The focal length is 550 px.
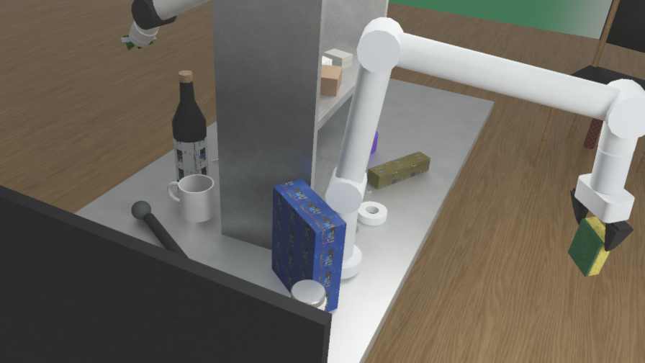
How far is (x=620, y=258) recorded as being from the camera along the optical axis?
7.260 feet

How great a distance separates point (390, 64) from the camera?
2.831ft

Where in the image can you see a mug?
[195,202]

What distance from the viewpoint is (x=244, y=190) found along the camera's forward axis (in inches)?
44.03

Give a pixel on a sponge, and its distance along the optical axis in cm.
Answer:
(589, 246), 98.7 cm

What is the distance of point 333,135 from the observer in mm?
1451

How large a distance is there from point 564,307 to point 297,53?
59.74 inches

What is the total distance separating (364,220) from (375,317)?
0.963ft

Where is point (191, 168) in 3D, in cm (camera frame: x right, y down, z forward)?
(-30.5, -2.9, 127.3)

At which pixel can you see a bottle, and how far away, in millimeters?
(189, 132), 1224 millimeters

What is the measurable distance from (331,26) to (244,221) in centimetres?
51.3

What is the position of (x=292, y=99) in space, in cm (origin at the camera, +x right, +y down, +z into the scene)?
(-5.3, -14.6, 97.2)

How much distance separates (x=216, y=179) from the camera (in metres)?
1.393

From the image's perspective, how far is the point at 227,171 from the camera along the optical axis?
1112mm

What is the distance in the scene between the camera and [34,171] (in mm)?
2478

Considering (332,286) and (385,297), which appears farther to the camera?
(385,297)

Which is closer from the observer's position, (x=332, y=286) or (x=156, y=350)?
(x=156, y=350)

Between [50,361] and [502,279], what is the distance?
159.0 centimetres

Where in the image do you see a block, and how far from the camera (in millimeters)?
(339, 57), 1218 millimeters

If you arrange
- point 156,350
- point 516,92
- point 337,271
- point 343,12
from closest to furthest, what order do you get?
point 156,350, point 516,92, point 337,271, point 343,12

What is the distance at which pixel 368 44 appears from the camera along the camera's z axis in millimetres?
853
